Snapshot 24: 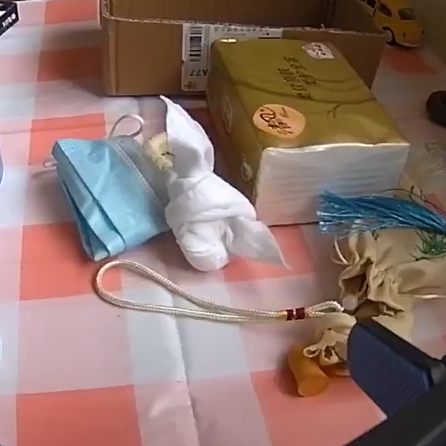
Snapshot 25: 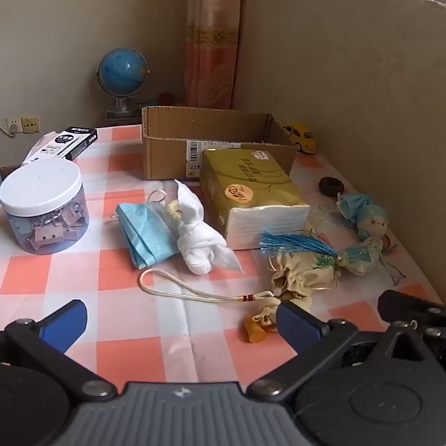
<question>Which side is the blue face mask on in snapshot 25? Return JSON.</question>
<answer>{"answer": "left"}</answer>
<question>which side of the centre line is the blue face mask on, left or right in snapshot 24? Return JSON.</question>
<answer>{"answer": "left"}</answer>
